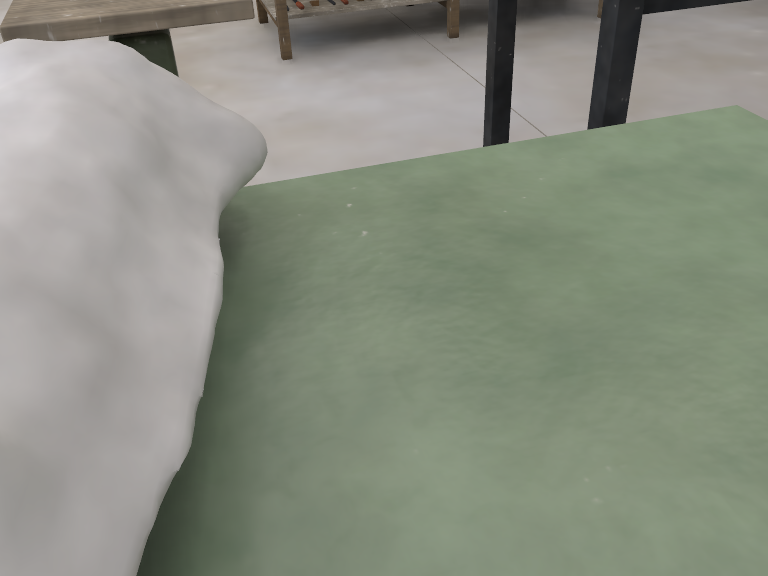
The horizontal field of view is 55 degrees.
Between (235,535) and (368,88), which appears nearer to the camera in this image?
(235,535)

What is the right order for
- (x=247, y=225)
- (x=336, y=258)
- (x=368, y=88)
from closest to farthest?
(x=336, y=258), (x=247, y=225), (x=368, y=88)

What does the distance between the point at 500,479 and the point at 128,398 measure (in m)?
0.231

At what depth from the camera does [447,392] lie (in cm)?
53.1

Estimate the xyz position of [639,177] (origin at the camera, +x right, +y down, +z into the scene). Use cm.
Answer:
(27.8, -12.0, 79.9)

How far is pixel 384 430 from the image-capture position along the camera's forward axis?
50.3 centimetres

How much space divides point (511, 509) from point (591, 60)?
3.389 metres

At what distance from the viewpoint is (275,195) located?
79.8 centimetres

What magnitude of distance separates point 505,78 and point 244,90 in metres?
1.844

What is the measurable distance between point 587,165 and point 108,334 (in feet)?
1.942

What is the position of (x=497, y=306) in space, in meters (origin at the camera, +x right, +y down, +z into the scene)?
(0.095, 0.015, 0.615)

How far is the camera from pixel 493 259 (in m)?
0.675

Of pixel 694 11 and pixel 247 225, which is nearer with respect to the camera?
pixel 247 225

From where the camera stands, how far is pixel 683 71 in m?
3.302

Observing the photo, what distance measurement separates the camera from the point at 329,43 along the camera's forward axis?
3871mm

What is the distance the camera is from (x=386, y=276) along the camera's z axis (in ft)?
2.162

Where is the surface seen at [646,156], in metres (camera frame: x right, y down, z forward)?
(0.301, -0.151, 0.841)

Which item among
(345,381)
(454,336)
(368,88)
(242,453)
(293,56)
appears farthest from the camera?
(293,56)

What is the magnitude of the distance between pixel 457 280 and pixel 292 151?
2.198m

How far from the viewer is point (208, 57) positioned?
12.312ft

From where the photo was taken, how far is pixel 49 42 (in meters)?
0.621

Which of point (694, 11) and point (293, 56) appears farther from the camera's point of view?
point (694, 11)

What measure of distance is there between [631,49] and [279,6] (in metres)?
2.597
